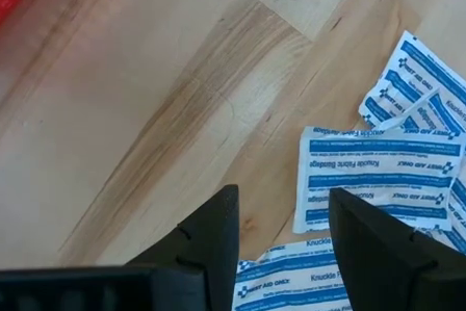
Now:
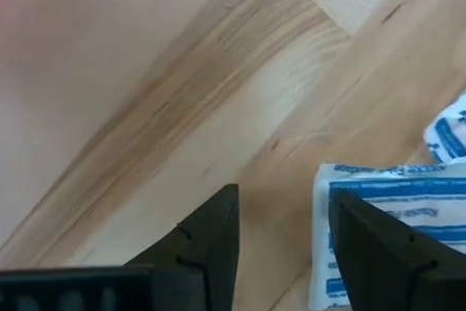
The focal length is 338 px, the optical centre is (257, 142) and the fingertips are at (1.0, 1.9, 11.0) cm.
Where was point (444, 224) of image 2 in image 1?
[383, 171]
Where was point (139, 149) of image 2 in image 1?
[177, 130]
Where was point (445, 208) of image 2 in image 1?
[383, 161]
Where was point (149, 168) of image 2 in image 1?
[185, 142]
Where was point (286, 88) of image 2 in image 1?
[273, 79]
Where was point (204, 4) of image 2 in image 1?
[213, 28]
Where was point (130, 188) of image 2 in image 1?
[173, 158]
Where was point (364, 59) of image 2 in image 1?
[322, 56]
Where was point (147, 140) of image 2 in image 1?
[182, 124]
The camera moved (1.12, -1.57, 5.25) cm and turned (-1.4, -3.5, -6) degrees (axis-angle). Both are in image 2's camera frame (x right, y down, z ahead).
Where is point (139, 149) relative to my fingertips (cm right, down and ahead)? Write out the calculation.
In image 1: (177, 130)
Lens distortion: small
With the camera's turn undone = (177, 130) rotated by (1.4, 3.5, 6) degrees = (200, 115)
Disparity in x = 200 − 139 = 61 px
Pixels from centre = 200 − 257 = -57 px
Depth = (focal length × move right − pixels from centre × move ahead) / disparity = (338 × 1.12 − (-57) × 5.25) / 61 = (378.56 − (-299.25)) / 61 = 677.81 / 61 = 11.1 cm
Right of the camera = (x − centre x) × depth / focal length = (139 − 257) × 11.1 / 338 = -3.9 cm
Down from the camera = (y − centre y) × depth / focal length = (149 − 142) × 11.1 / 338 = 0.2 cm
Offset = (right, down, depth) − fingertips = (-3.9, 0.2, 11.1) − (1.0, 1.9, 11.0) = (-4.9, -1.7, 0.1) cm
Between the fingers? maybe
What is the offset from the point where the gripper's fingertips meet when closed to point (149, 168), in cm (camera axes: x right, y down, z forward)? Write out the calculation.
In image 1: (185, 142)
Lens distortion: small
With the camera's turn undone = (185, 142) rotated by (1.4, 3.5, 6) degrees = (207, 127)
Disparity in x = 207 − 149 = 58 px
Pixels from centre = 207 − 257 = -50 px
Depth = (focal length × move right − pixels from centre × move ahead) / disparity = (338 × 1.12 − (-50) × 5.25) / 58 = (378.56 − (-262.5)) / 58 = 641.06 / 58 = 11.1 cm
Right of the camera = (x − centre x) × depth / focal length = (149 − 257) × 11.1 / 338 = -3.5 cm
Down from the camera = (y − centre y) × depth / focal length = (168 − 142) × 11.1 / 338 = 0.9 cm
Offset = (right, down, depth) − fingertips = (-3.5, 0.9, 11.1) − (1.0, 1.9, 11.0) = (-4.5, -1.0, 0.1) cm
Between the fingers? maybe
